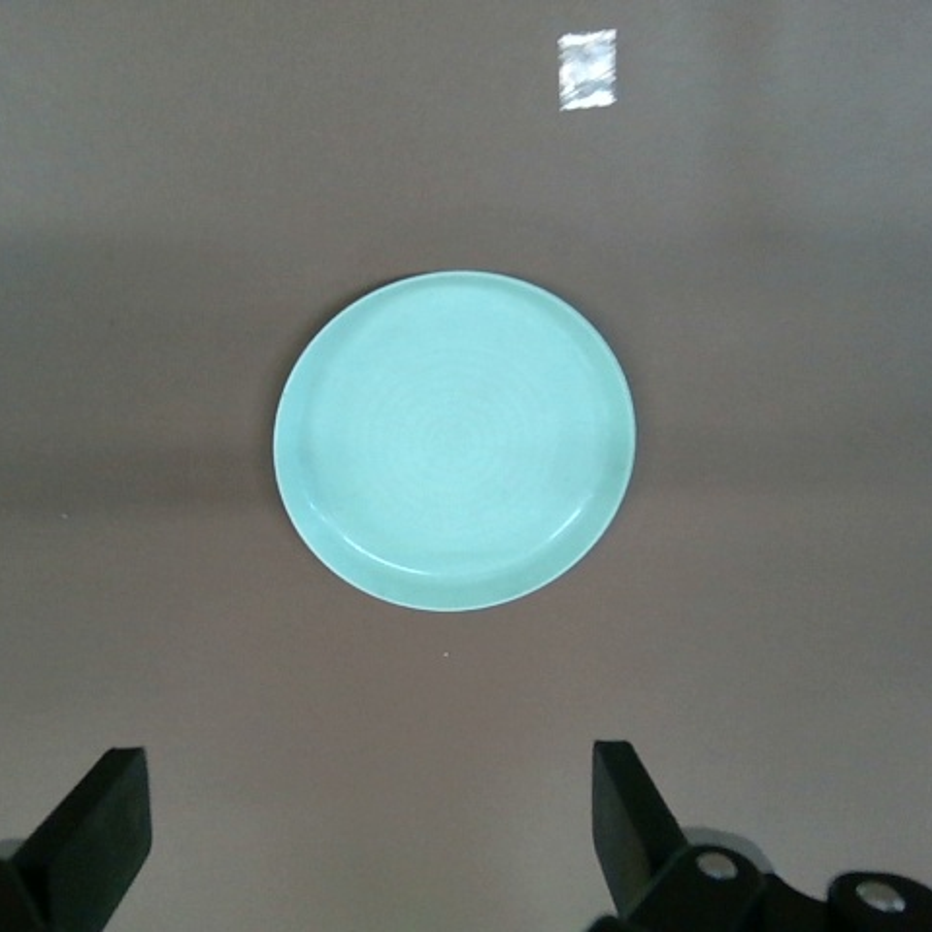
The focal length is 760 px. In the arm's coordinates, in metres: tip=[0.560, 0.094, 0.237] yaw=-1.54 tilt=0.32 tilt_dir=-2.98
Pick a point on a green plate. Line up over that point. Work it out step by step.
Green plate: pixel (457, 428)
Spot straight below the gripper: (379, 407)
Error right in the image ≈ 0.040 m
Error up in the image ≈ -0.013 m
Image right, in the arm's axes = (cos(yaw), sin(yaw)) = (cos(-1.54), sin(-1.54)) = (0.031, -1.000)
Image up, in the arm's axes = (-sin(yaw), cos(yaw)) = (1.000, 0.031)
Move = error right × image right + error up × image up = 0.040 × (0.031, -1.000) + (-0.013) × (1.000, 0.031) = (-0.012, -0.040) m
Target = tip + move = (0.560, 0.094) + (-0.012, -0.040) = (0.548, 0.054) m
Length of the move = √((-0.012)² + (-0.040)²) = 0.042 m
Lined up already (within 0.02 m)? 0.042 ≥ 0.02, so no
